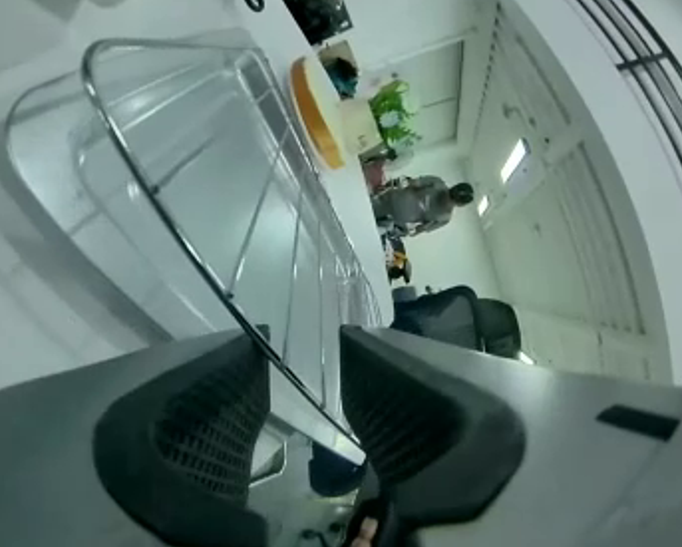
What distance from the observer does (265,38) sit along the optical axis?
255 millimetres

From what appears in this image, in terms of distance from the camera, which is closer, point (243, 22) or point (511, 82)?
point (243, 22)

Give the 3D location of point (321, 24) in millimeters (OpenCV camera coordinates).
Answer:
(-112, -1914, 1809)

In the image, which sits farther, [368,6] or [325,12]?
[368,6]

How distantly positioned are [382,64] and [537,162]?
236.3cm

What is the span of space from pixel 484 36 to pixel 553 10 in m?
1.558

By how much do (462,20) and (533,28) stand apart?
4.374 feet

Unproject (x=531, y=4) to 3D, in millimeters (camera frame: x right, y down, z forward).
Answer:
(1784, -2160, 1728)

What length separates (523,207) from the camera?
4.261 meters

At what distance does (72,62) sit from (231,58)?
14.4 centimetres

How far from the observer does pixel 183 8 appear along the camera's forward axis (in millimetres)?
125

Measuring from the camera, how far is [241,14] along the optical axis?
20.3cm

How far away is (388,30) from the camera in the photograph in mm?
2708

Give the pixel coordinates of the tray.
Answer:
(40, 156)

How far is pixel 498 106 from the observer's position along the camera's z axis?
3805 mm

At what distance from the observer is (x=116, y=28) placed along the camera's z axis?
0.081m

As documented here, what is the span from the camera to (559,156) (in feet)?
8.759

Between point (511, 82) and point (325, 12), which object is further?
point (511, 82)
